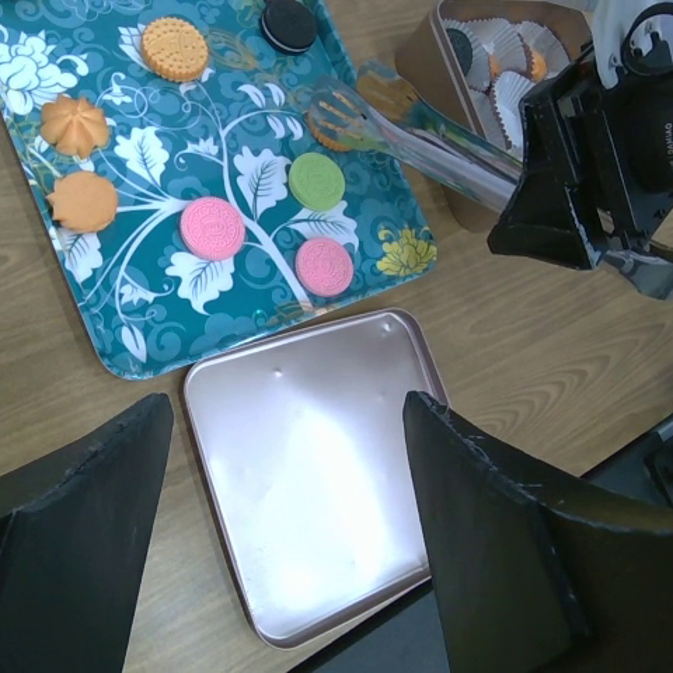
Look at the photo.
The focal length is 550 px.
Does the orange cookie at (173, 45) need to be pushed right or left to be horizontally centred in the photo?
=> right
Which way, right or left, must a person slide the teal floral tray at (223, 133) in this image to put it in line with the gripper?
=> right
